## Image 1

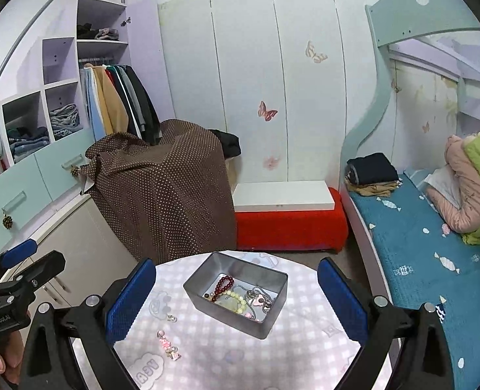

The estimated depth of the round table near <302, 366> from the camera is 20.0 cm.
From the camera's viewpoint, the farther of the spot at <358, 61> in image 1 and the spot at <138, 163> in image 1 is the spot at <358, 61> in image 1.
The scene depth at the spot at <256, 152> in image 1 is 134.0 cm.
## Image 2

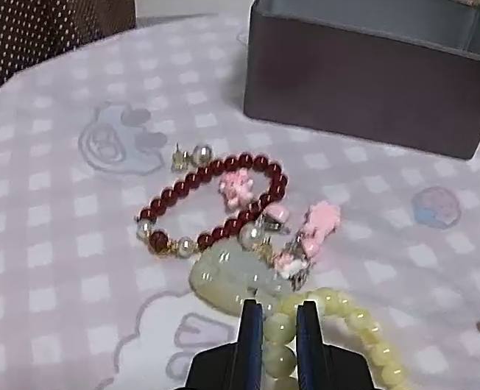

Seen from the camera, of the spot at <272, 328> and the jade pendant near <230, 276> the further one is the jade pendant near <230, 276>.
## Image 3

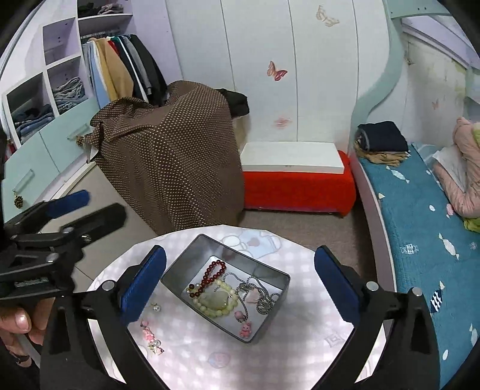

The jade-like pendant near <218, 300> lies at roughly 23.6 cm from the camera.
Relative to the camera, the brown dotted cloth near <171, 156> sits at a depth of 56.0 cm.
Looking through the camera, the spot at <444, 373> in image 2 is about 15.6 cm away.
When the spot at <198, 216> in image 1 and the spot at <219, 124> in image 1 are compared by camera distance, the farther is the spot at <219, 124> in image 1.
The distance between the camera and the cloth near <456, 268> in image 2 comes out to 19.3 cm.
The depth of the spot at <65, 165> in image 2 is 22.8 cm.
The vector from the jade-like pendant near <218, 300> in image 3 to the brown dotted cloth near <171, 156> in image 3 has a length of 46.6 cm.
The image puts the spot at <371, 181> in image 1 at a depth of 98.5 cm.
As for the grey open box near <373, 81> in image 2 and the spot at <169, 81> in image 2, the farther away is the spot at <169, 81> in image 2.
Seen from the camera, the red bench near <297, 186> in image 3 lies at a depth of 103.2 cm.
